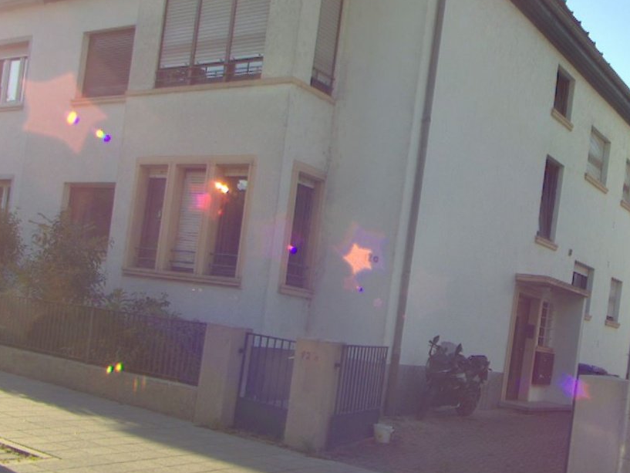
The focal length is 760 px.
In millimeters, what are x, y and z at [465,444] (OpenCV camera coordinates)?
(1961, 2610, 9585)

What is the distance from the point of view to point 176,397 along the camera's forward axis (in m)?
9.48

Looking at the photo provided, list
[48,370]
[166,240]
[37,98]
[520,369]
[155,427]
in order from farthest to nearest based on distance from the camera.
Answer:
1. [37,98]
2. [520,369]
3. [166,240]
4. [48,370]
5. [155,427]

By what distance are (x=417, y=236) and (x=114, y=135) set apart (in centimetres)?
726

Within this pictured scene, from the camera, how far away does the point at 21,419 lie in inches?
333

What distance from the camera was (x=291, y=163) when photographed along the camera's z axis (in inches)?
469

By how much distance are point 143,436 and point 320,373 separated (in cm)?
195

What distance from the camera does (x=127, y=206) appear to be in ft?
45.9

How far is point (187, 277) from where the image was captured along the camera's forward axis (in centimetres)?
1259

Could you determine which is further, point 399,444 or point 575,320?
point 575,320

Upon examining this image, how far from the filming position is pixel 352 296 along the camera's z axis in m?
11.8

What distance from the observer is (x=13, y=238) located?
15.1 m

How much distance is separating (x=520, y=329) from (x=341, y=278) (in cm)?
521

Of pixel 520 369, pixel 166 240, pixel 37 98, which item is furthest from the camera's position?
pixel 37 98

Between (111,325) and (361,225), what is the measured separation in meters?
3.87

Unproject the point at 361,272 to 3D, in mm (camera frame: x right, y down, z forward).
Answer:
(726, 544, 11780)

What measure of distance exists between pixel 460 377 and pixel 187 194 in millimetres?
5373

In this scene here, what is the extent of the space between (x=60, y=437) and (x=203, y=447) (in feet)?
4.43

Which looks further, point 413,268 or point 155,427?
point 413,268

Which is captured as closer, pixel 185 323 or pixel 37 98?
pixel 185 323

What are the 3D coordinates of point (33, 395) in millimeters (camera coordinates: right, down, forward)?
(-3525, 1975, 10144)

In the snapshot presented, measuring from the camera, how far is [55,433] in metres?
7.93

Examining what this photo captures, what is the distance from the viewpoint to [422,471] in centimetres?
761
